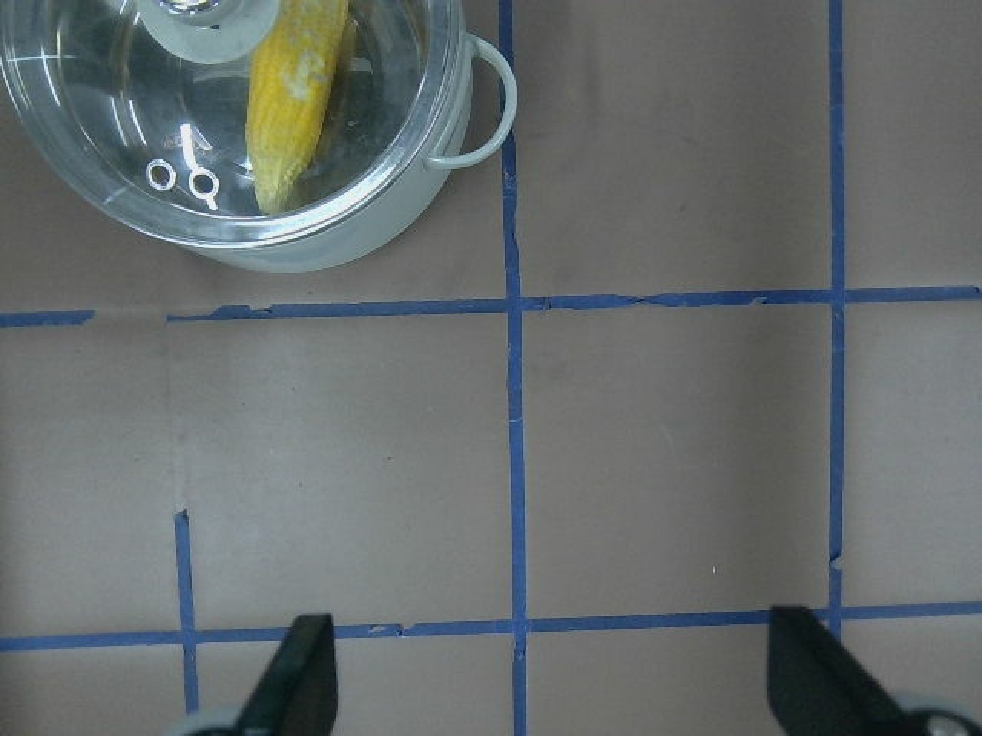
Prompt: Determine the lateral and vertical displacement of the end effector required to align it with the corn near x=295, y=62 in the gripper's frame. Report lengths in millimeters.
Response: Move the gripper 128 millimeters to the left and 211 millimeters up.

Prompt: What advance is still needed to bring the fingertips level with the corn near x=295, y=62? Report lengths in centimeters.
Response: I'd say 26.9 centimeters.

